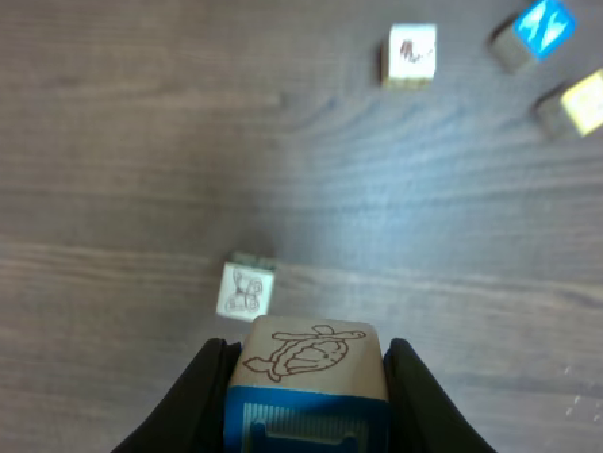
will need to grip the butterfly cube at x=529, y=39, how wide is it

3.3 centimeters

